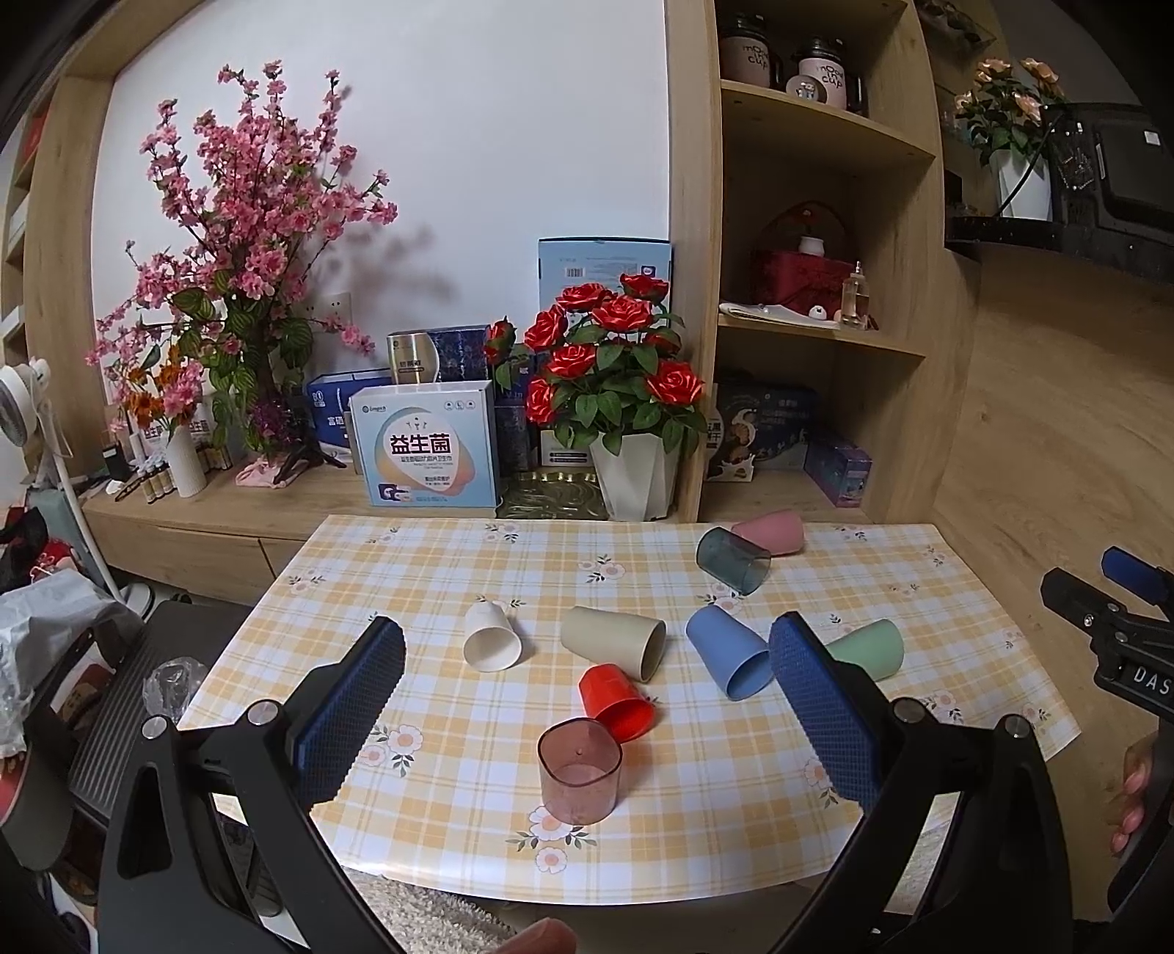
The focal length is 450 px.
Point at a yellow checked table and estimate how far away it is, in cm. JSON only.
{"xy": [439, 806], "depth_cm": 32.7}
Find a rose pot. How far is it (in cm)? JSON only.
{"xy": [630, 478], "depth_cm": 75.7}
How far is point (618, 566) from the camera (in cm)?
67.0
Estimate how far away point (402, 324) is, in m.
0.99
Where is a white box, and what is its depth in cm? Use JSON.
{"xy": [421, 454], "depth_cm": 82.2}
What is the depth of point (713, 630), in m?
0.47
